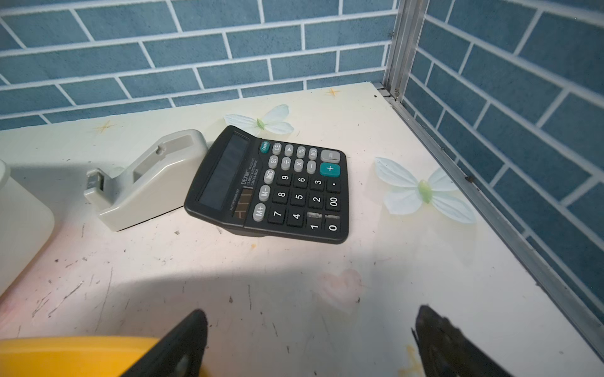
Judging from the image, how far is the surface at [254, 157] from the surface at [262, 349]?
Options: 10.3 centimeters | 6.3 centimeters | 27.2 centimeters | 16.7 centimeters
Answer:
16.7 centimeters
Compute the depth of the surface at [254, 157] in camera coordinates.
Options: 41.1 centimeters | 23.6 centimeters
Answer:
23.6 centimeters
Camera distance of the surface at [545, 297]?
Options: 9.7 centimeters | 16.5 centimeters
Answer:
16.5 centimeters
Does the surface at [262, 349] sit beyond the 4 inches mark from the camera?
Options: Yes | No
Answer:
Yes
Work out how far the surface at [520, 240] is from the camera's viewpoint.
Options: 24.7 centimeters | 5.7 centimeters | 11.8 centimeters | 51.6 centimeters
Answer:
24.7 centimeters
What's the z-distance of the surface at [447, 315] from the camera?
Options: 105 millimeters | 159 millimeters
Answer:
159 millimeters
